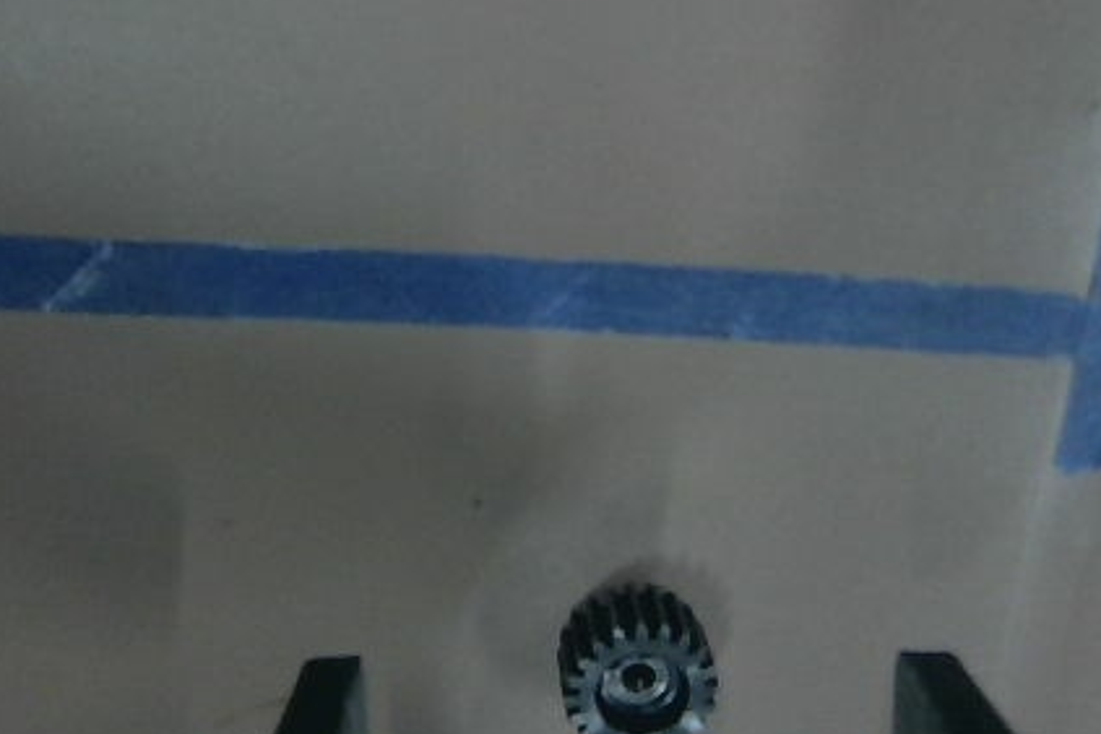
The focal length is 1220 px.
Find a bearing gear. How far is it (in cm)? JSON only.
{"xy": [638, 672], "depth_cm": 18.9}
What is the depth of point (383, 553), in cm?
18.4
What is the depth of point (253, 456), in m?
0.178
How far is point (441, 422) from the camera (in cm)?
17.9
